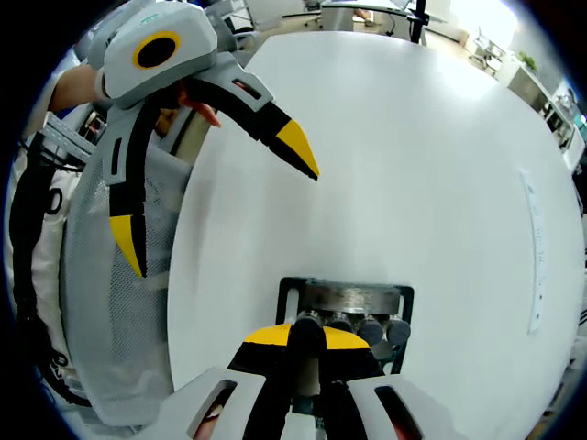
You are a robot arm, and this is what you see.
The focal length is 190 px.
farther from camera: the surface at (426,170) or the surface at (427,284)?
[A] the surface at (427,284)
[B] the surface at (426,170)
B
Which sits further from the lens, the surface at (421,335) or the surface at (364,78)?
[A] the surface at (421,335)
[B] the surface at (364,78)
B
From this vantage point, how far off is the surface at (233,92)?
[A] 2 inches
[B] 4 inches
B
